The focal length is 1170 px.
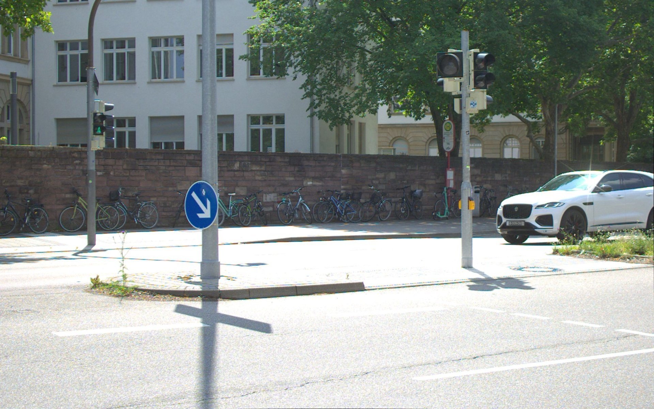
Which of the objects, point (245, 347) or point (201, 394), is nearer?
point (201, 394)

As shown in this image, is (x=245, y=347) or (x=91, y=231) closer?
(x=245, y=347)

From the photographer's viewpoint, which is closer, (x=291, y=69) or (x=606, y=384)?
(x=606, y=384)

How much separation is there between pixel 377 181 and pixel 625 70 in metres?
18.0

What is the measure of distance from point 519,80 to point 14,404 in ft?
116

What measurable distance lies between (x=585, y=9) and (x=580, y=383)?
33485 mm

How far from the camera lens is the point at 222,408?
25.1ft

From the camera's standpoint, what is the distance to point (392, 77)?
39.9m

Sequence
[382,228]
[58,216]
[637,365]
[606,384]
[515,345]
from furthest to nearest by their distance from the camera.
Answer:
[382,228] → [58,216] → [515,345] → [637,365] → [606,384]

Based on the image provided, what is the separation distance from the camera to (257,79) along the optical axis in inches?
1980

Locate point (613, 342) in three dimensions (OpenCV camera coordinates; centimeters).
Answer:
(267, 131, 1078)

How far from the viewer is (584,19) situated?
39.3 meters

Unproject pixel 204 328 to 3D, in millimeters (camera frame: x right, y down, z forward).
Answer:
(-1147, 1209, 11117)

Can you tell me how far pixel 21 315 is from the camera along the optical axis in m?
11.8

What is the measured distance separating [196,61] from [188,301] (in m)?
38.8

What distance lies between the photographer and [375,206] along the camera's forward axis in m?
39.1

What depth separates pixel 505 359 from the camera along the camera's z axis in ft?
31.8

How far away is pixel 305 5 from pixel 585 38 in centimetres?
952

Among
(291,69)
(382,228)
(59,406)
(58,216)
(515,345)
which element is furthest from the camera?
(291,69)

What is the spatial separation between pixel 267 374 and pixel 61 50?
46224 mm

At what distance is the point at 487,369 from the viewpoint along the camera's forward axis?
30.2 feet

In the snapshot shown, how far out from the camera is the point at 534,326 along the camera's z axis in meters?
11.7

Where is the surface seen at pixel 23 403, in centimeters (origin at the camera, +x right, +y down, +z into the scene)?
(-197, 132, 763)
